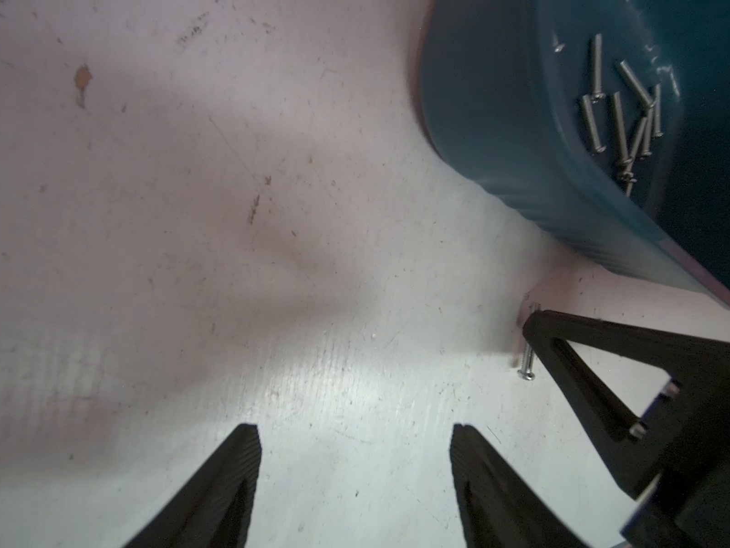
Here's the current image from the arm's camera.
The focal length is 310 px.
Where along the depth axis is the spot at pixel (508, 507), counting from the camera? 6.4 centimeters
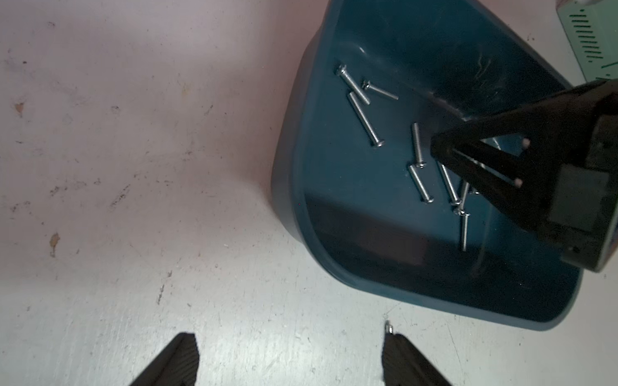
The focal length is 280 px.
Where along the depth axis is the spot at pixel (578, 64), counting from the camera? 35.9 centimeters
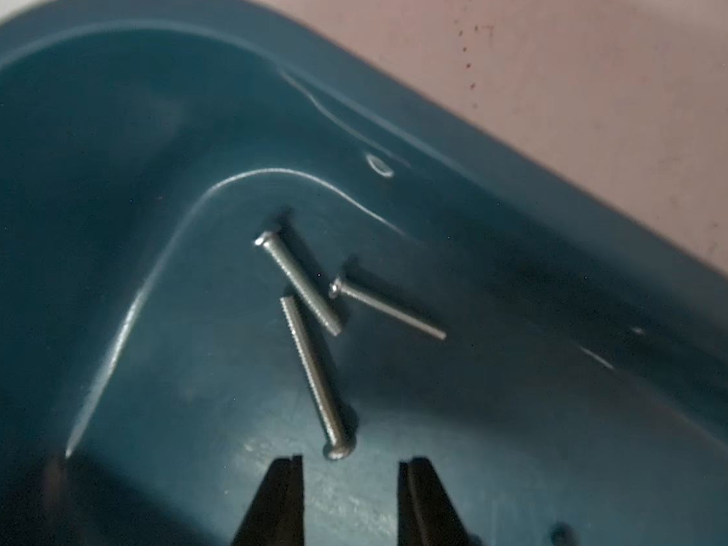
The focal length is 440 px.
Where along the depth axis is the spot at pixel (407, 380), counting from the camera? 12.4 centimeters
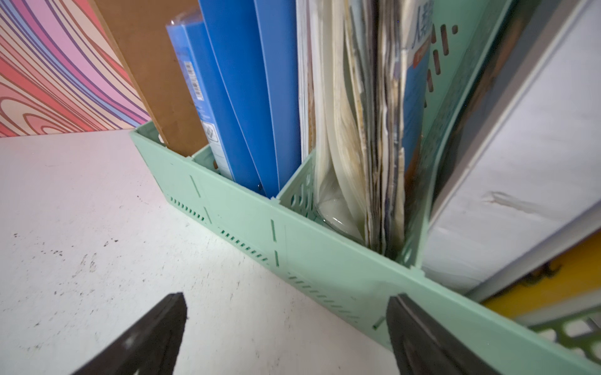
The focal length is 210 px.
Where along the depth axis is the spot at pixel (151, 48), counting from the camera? 16.2 centimeters
